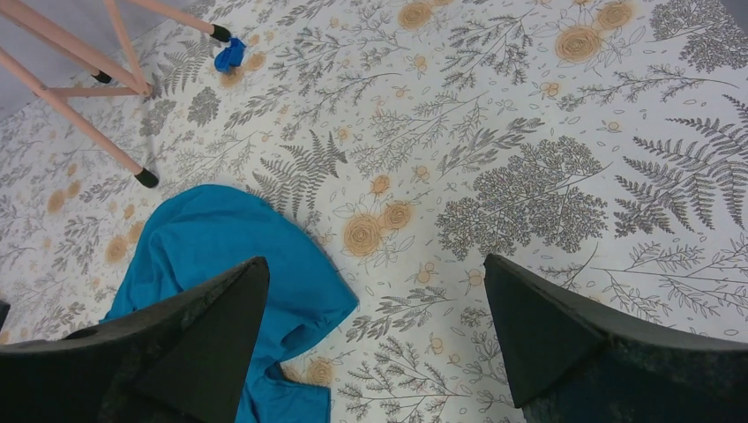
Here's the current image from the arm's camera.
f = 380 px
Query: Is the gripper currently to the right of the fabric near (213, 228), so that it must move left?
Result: yep
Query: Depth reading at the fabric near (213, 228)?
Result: ~0.408m
